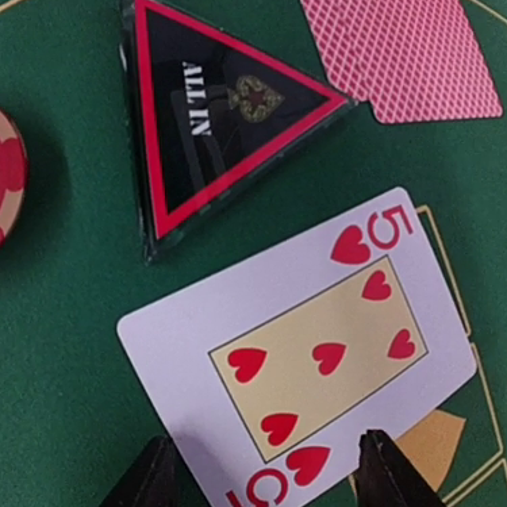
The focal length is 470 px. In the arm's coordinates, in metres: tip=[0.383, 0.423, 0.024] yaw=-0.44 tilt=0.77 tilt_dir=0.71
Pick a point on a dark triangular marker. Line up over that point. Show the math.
Dark triangular marker: pixel (219, 107)
Spot straight below the gripper: (255, 449)
Error right in the image ≈ -0.012 m
Error up in the image ≈ 0.078 m
Image right, in the arm's axes = (cos(yaw), sin(yaw)) = (cos(-0.44), sin(-0.44)) = (0.905, -0.426)
Image up, in the arm's axes = (-sin(yaw), cos(yaw)) = (0.426, 0.905)
Move = error right × image right + error up × image up = -0.012 × (0.905, -0.426) + 0.078 × (0.426, 0.905) = (0.022, 0.076) m
Goal = tip + move = (0.383, 0.423) + (0.022, 0.076) = (0.405, 0.499) m
Length of the move = √(0.022² + 0.076²) = 0.079 m
Already lined up (within 0.02 m)? 0.079 ≥ 0.02, so no
